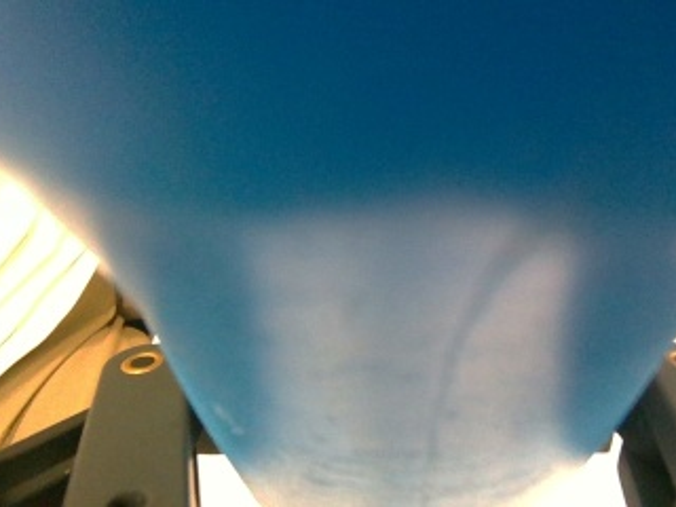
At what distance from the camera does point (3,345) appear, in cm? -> 28.0 cm
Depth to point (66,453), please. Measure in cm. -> 7.1 cm
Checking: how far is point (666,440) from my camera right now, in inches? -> 2.5 in
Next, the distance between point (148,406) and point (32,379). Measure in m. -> 0.270 m
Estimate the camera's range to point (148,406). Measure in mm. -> 68 mm
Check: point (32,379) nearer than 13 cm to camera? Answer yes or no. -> no
